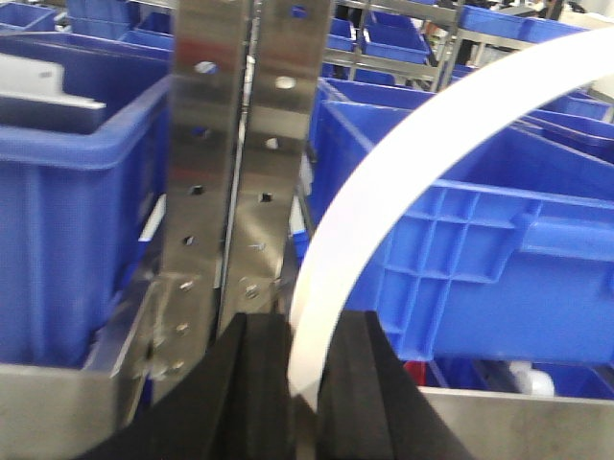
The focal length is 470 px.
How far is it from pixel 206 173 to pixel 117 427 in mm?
192

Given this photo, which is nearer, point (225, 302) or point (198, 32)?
point (198, 32)

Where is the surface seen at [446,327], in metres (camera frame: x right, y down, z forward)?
(0.128, 0.102, 0.409)

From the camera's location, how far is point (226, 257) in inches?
16.54

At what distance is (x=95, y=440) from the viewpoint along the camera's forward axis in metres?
0.328

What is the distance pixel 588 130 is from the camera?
4.008 feet

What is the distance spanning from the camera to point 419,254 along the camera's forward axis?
0.385m

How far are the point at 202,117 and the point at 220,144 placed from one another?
0.079 feet

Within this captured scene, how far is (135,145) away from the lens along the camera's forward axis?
1.185 feet

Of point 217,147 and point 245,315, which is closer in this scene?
point 245,315

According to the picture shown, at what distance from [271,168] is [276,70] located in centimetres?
7.9

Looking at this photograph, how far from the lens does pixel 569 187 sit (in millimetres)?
610

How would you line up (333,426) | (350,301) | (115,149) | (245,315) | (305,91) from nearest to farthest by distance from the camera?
(333,426), (245,315), (115,149), (305,91), (350,301)

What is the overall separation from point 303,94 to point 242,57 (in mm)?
55

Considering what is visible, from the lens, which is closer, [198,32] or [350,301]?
[198,32]

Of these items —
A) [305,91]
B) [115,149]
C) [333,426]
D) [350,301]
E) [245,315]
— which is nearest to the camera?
[333,426]

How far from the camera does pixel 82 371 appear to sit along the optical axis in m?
0.306

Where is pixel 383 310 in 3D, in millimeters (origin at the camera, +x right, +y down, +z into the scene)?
(73, 87, 404)

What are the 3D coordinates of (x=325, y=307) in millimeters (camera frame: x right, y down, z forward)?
(6, 20, 97)

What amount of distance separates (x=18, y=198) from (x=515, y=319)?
392 millimetres

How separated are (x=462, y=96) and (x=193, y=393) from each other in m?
0.074

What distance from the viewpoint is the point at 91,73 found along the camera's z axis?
0.695 metres

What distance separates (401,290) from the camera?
396 millimetres
